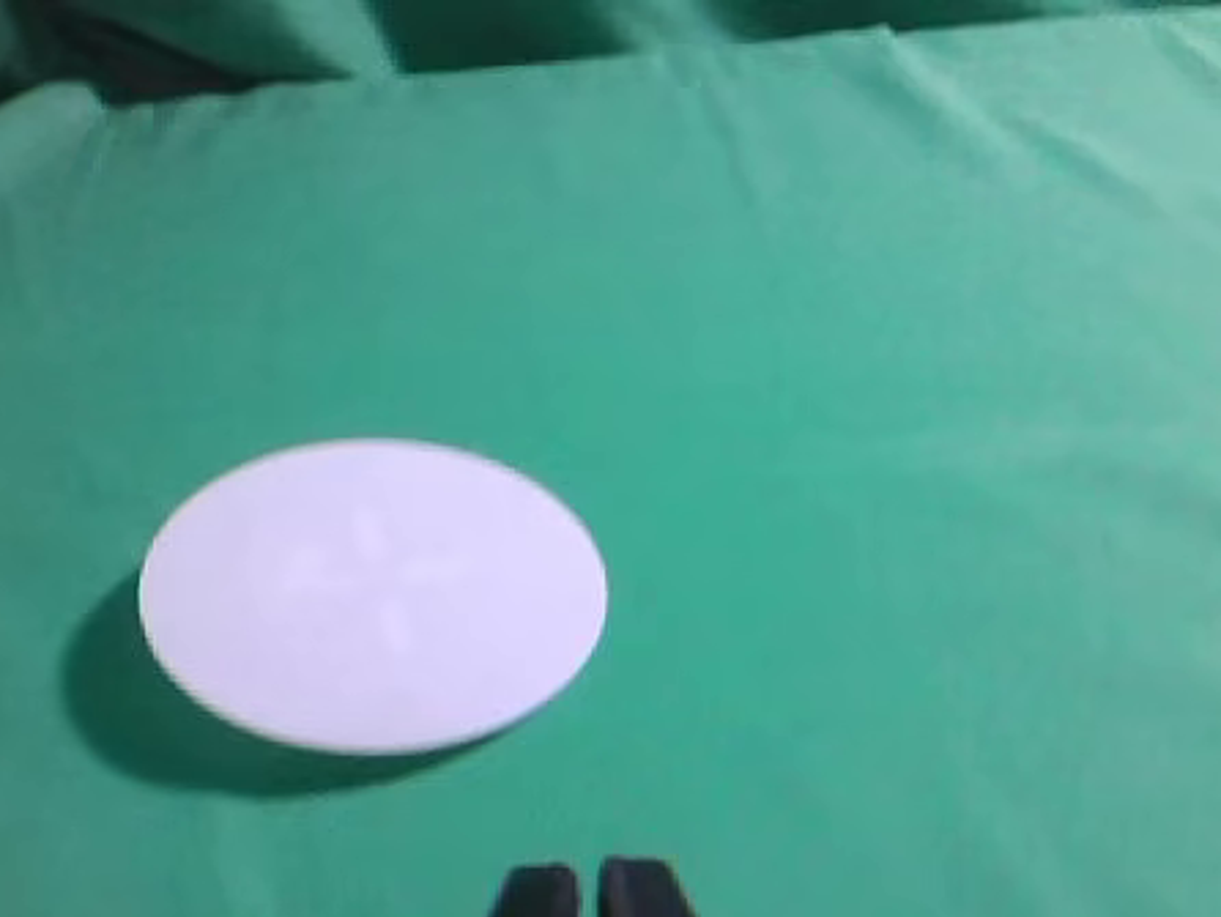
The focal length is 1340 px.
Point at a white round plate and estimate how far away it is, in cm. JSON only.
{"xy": [360, 595], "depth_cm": 34.2}
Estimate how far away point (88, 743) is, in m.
0.32
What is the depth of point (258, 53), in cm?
65.2
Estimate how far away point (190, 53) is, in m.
0.65
